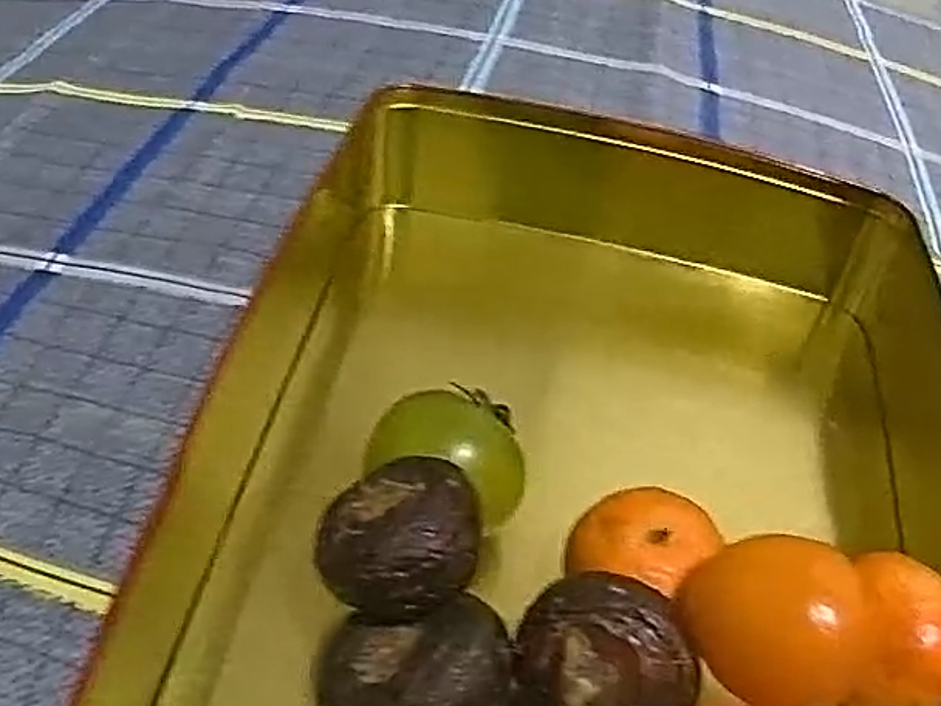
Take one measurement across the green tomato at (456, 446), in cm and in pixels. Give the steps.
Actual size ≈ 3.4 cm
Endpoints: (386, 413), (523, 478)
Size in the image = √((523 − 386)² + (478 − 413)²) = 152 px
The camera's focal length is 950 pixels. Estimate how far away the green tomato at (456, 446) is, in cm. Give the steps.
Distance from the camera = focal length × actual size ÷ size in the image = 950 × 3.4 ÷ 152 = 21.2 cm
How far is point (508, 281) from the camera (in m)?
0.29
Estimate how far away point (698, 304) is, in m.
0.28
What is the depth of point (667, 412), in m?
0.26
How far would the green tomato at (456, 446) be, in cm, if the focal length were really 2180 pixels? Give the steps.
Distance from the camera = focal length × actual size ÷ size in the image = 2180 × 3.4 ÷ 152 = 48.8 cm
